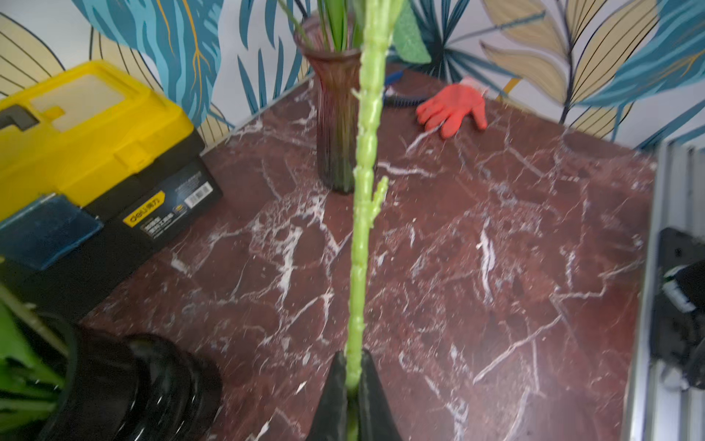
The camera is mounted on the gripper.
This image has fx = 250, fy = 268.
Find the distance between the red glove at pixel (452, 109) and the camera. In inches, please. Round it. -> 21 inches
Estimate how far from the lens the yellow toolbox at pixel (87, 129) is. In inches, please. Round it. -> 10 inches
Find the distance between the counter at pixel (496, 267) and the red glove at pixel (452, 109). In inches, please. Round it. -> 13 inches
More than 9.7 inches between the camera and the counter at pixel (496, 267)? Yes or no? -> yes
From this vantage point, how far off is point (410, 131)? In inches, please. Round it. -> 20 inches
Tell me how much more distant point (270, 138) is than point (468, 350). In inches, please. Round it. -> 8 inches
